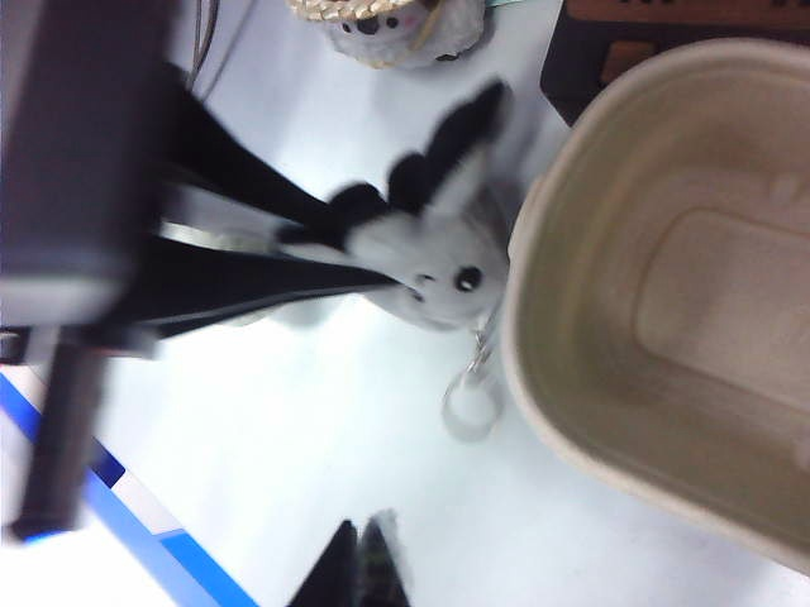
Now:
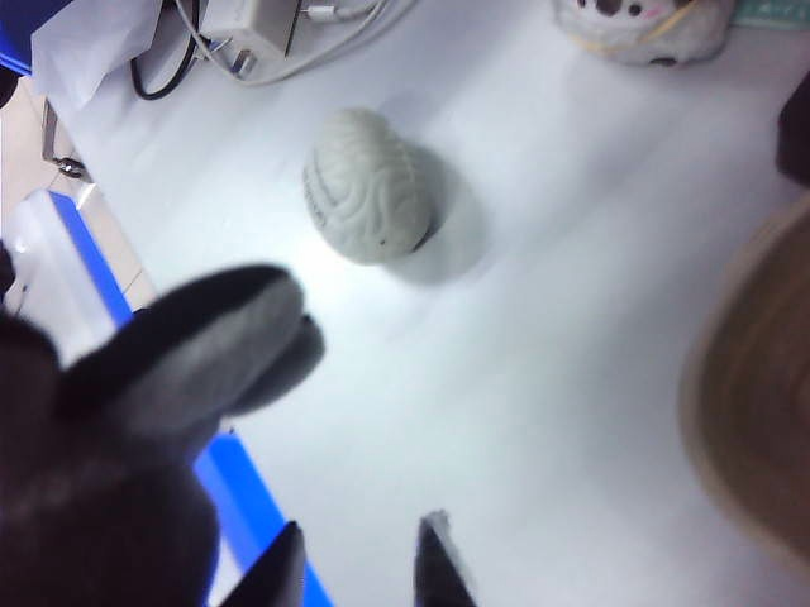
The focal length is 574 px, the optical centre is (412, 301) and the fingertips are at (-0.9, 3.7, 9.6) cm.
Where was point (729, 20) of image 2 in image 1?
[485, 5]
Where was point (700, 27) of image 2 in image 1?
[454, 21]
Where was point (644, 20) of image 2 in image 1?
[406, 29]
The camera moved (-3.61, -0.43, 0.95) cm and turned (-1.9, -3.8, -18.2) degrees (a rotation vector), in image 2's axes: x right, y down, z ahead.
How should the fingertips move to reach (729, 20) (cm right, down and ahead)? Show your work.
Same point in image 1: (485, 5)
Lens distortion: small
With the camera's turn undone = (485, 5) rotated by (1.9, 3.8, 18.2) degrees = (620, 21)
Shift in x = 620 − 729 = -109 px
Pixels from centre = 620 − 412 = 208 px
Depth = (focal length × move right − pixels from centre × move ahead) / shift = (574 × (-3.61) − 208 × 0.95) / (-109) = (-2072.14 − 197.6) / (-109) = -2269.74 / (-109) = 20.8 cm
Right of the camera = (x − centre x) × depth / focal length = (729 − 412) × 20.8 / 574 = 11.5 cm
Down from the camera = (y − centre y) × depth / focal length = (20 − 301) × 20.8 / 574 = -10.2 cm
Offset = (right, down, depth) − fingertips = (11.5, -10.2, 20.8) − (-0.9, 3.7, 9.6) = (12.4, -13.9, 11.2) cm
If I closed now, would that point be between the fingertips? no
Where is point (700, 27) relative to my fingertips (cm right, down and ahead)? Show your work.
Same point in image 1: (454, 21)
Lens distortion: small
With the camera's turn undone = (454, 21) rotated by (1.9, 3.8, 18.2) degrees = (584, 28)
Shift in x = 584 − 700 = -116 px
Pixels from centre = 584 − 412 = 172 px
Depth = (focal length × move right − pixels from centre × move ahead) / shift = (574 × (-3.61) − 172 × 0.95) / (-116) = (-2072.14 − 163.4) / (-116) = -2235.54 / (-116) = 19.3 cm
Right of the camera = (x − centre x) × depth / focal length = (700 − 412) × 19.3 / 574 = 9.7 cm
Down from the camera = (y − centre y) × depth / focal length = (27 − 301) × 19.3 / 574 = -9.2 cm
Offset = (right, down, depth) − fingertips = (9.7, -9.2, 19.3) − (-0.9, 3.7, 9.6) = (10.6, -12.9, 9.7) cm
If I closed now, would that point be between the fingertips? no
